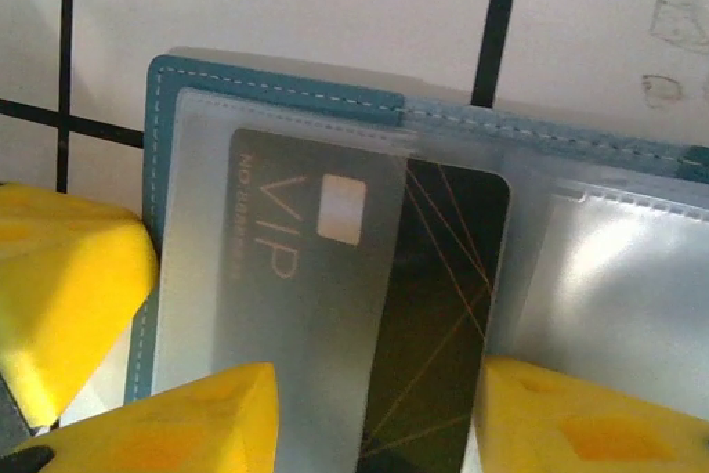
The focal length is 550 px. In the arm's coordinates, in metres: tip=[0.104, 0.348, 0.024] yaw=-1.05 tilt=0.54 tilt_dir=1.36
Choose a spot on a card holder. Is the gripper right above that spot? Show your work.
Card holder: at (163, 129)
Going straight down, the gripper lands at: (381, 382)
Offset right in the image ≈ -0.049 m
Offset up in the image ≈ 0.045 m
Image right, in the arm's axes = (cos(yaw), sin(yaw)) = (cos(-1.05), sin(-1.05)) = (0.498, -0.867)
Image up, in the arm's axes = (-sin(yaw), cos(yaw)) = (0.867, 0.498)
Move = offset right × image right + offset up × image up = -0.049 × (0.498, -0.867) + 0.045 × (0.867, 0.498) = (0.015, 0.065) m
Target = tip + move = (0.104, 0.348) + (0.015, 0.065) = (0.119, 0.413) m
Distance to move = √(0.015² + 0.065²) = 0.067 m
Lined up (within 0.02 m)? 0.067 ≥ 0.02, so no
